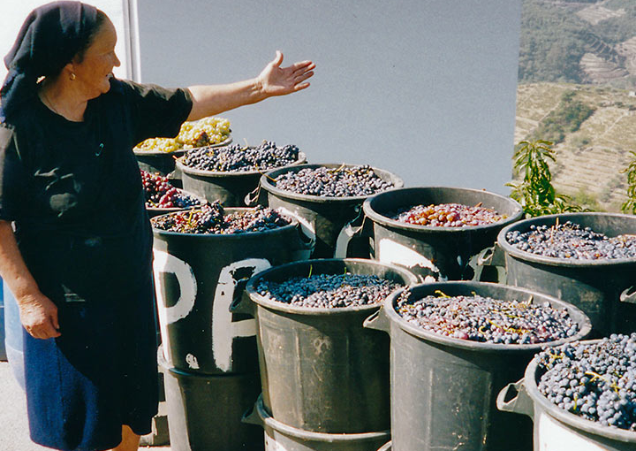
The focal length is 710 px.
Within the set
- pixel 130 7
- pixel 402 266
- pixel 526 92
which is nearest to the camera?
pixel 402 266

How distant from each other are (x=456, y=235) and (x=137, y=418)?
4.45 ft

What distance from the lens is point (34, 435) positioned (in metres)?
2.52

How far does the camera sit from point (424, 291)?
2395mm

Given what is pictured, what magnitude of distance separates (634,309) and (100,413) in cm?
182

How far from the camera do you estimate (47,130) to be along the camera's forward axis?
227 cm

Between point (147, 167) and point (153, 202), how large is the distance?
2.69 feet

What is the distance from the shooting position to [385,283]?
261 centimetres

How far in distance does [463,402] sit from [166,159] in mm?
2620

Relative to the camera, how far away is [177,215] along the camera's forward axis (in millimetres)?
3042

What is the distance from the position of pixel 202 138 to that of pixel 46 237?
2196 mm

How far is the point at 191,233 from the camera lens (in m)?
2.85

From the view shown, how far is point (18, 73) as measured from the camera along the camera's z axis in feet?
7.20

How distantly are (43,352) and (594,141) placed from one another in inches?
1093

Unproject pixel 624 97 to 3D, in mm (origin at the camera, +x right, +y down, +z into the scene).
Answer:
(12901, -5379, 29568)

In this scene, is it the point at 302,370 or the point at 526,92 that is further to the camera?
the point at 526,92

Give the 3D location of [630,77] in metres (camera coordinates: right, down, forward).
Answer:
(13.64, -6.46, 30.63)

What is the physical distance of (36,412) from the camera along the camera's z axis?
8.16 feet

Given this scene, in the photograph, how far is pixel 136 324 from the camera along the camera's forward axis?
2564mm

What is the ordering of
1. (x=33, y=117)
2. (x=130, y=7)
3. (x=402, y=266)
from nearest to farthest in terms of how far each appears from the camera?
(x=33, y=117) < (x=402, y=266) < (x=130, y=7)

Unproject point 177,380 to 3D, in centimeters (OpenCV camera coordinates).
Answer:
(-60, 66, 304)

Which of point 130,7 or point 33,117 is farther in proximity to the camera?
point 130,7

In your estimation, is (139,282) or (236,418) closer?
(139,282)
